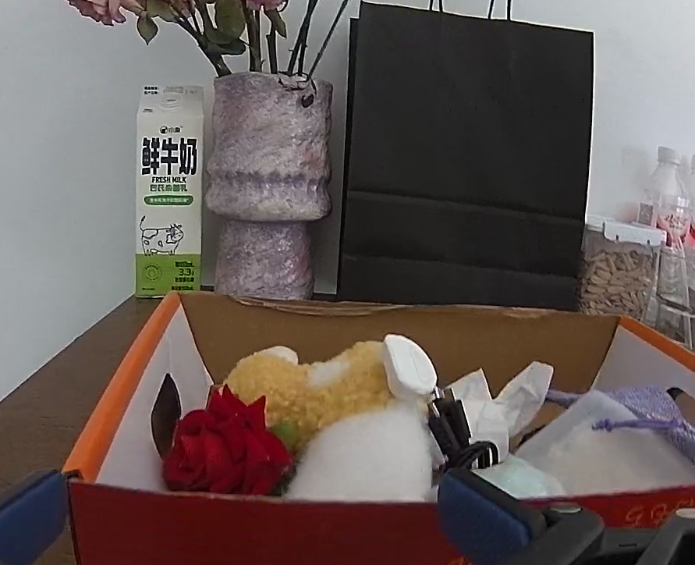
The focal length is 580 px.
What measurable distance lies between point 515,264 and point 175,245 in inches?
14.13

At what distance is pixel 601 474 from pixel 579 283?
0.427 metres

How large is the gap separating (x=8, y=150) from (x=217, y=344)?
51.2cm

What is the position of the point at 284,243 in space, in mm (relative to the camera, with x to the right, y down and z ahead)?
(-65, -41, 598)

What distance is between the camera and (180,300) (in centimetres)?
36.1

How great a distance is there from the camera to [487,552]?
0.356 feet

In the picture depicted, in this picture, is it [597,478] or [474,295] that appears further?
[474,295]

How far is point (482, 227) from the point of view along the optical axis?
1.926 feet

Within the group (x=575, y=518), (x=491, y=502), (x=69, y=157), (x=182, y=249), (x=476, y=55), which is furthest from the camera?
(x=69, y=157)

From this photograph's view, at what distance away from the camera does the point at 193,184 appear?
595 mm

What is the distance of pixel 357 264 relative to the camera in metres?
0.589

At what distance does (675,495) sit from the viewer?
17.2cm

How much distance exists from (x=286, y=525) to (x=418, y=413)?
0.095 m

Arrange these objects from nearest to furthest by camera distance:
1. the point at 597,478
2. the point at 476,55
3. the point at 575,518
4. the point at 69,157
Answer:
the point at 575,518
the point at 597,478
the point at 476,55
the point at 69,157

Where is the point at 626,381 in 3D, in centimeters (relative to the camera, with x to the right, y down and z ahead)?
(20.4, 6.6, 38.3)

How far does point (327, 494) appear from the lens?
19.6 cm

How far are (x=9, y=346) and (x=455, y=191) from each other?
630mm

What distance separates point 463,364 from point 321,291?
30.3cm

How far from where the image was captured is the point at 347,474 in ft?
0.664

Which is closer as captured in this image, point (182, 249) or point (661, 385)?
point (661, 385)

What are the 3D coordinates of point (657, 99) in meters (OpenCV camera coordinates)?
(0.414, -0.242, 0.662)

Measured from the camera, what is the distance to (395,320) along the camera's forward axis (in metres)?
0.385

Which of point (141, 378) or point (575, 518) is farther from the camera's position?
point (141, 378)
